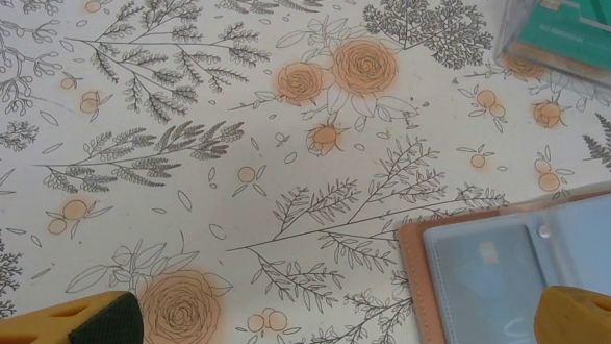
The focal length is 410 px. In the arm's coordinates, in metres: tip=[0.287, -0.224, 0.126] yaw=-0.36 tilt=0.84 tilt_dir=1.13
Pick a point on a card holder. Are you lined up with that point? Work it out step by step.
Card holder: at (602, 243)
Going straight down, the gripper lands at: (315, 318)
Error right in the image ~ 0.149 m
Error up in the image ~ 0.035 m
Image right, in the arm's axes = (cos(yaw), sin(yaw)) = (cos(-0.36), sin(-0.36)) = (0.936, -0.352)
Image up, in the arm's axes = (-sin(yaw), cos(yaw)) = (0.352, 0.936)
Move = error right * image right + error up * image up = 0.149 * (0.936, -0.352) + 0.035 * (0.352, 0.936) = (0.152, -0.020) m
New position = tip + move = (0.287, -0.224) + (0.152, -0.020) = (0.439, -0.244) m
Distance to move = sqrt(0.152**2 + (-0.020)**2) = 0.153 m
Lined up (within 0.02 m)? 0.153 >= 0.02, so no
